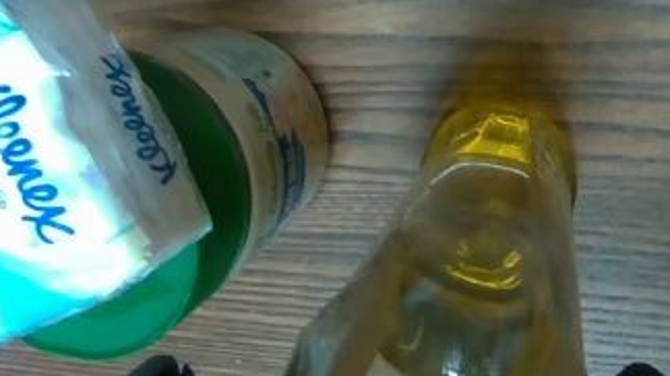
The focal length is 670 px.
The camera is separated from the spot at 317,46 by 21 centimetres.
Between the spot at 67,244 and the spot at 584,189, the nearer to the camera turns out to be the spot at 67,244.
From where the picture was taken, the spot at 183,108 is about 15 centimetres away.
Of the two, the spot at 648,133 and the spot at 114,319, the farther is the spot at 648,133.
